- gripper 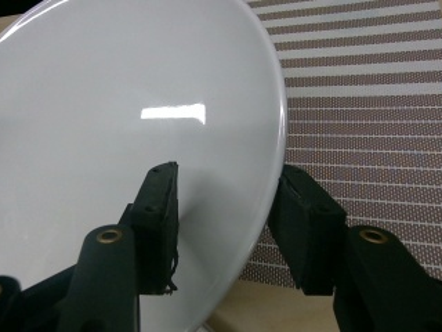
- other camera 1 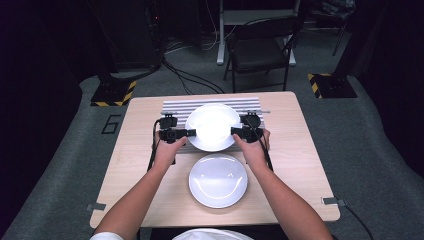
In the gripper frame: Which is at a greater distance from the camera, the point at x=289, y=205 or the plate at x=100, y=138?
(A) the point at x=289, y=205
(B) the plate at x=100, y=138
(B)

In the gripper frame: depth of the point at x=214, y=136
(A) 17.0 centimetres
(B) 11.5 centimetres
(B)

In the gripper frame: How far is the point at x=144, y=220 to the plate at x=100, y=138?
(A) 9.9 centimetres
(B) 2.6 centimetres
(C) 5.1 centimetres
(A)

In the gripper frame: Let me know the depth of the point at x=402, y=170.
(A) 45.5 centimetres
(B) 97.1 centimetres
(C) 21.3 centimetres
(C)

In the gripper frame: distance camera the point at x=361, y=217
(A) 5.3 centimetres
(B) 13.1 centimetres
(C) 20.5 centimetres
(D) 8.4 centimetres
(C)

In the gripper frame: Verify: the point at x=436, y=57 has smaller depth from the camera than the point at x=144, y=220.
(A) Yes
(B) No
(B)

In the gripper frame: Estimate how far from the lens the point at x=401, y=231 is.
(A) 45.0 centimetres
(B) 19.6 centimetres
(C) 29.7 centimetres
(B)

